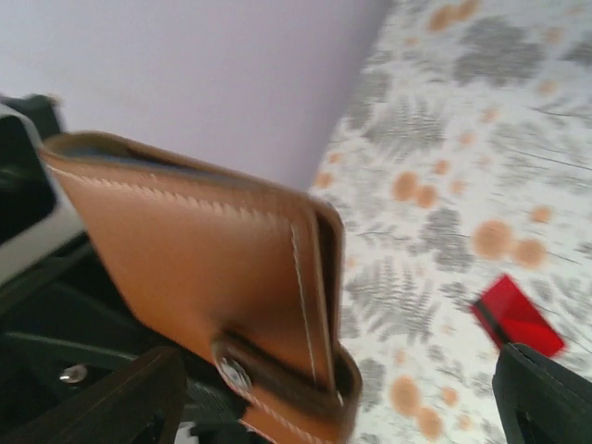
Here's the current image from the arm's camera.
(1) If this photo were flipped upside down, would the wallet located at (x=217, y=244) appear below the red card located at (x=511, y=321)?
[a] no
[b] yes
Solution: [b] yes
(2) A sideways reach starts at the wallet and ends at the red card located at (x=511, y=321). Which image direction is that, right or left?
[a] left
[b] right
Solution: [b] right
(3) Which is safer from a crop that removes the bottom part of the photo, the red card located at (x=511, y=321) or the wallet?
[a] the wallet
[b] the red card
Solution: [a] the wallet
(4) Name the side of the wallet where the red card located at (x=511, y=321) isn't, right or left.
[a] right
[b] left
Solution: [b] left
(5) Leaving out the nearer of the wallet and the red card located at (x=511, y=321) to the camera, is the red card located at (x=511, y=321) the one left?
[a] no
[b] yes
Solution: [b] yes
